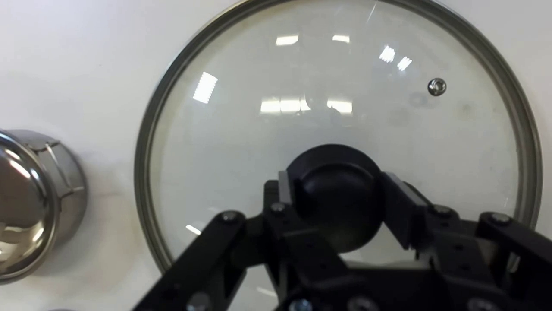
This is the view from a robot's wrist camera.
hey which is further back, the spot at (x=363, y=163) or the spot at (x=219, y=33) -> the spot at (x=219, y=33)
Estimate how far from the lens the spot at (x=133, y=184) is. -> 22.0 cm
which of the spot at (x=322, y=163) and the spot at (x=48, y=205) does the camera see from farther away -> the spot at (x=48, y=205)
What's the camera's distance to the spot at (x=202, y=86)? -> 20.6 cm
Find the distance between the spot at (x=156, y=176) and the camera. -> 21.6 cm
